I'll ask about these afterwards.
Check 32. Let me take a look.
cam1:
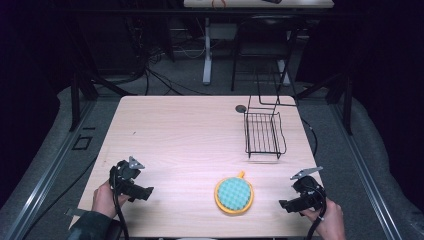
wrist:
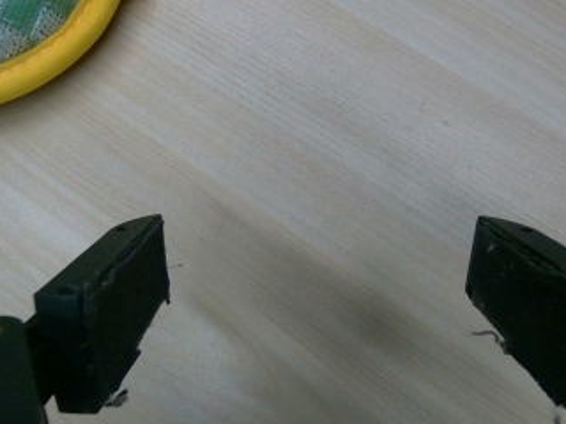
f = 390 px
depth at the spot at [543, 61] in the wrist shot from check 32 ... 13.8 cm
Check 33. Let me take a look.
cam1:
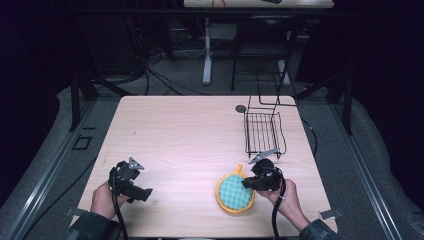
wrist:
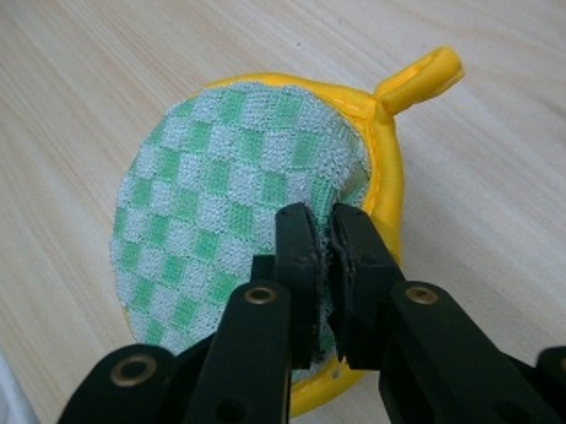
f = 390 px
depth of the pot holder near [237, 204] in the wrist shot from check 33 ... 11.4 cm
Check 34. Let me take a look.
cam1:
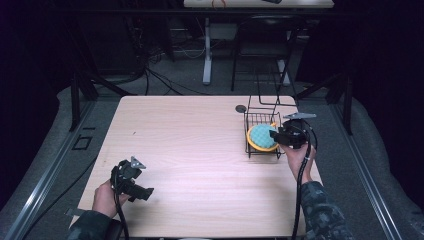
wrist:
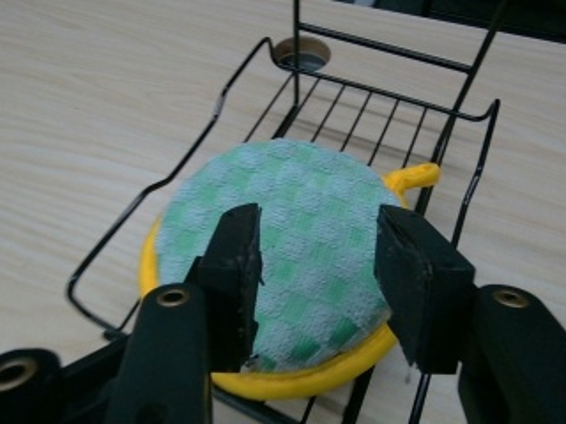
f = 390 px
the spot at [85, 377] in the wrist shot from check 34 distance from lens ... 6.4 cm
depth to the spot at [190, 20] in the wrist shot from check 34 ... 36.1 cm
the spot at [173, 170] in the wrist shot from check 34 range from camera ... 26.3 cm
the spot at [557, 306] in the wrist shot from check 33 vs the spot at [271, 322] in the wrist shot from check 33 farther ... the spot at [557, 306] in the wrist shot from check 33
